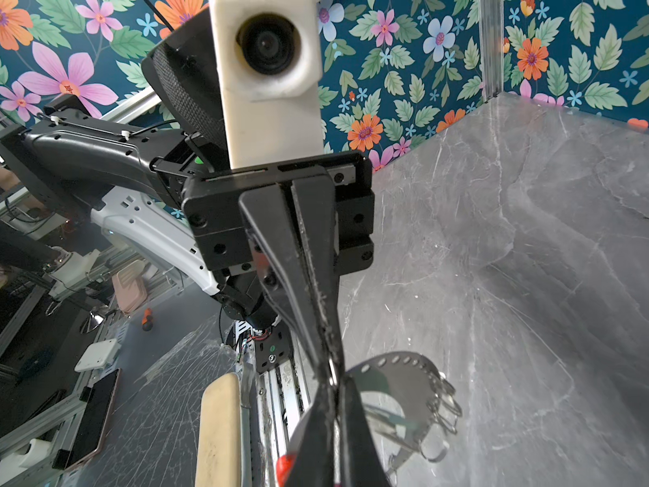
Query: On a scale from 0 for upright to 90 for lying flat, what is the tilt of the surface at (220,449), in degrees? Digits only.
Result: 87
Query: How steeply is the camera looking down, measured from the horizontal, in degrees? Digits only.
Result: 40
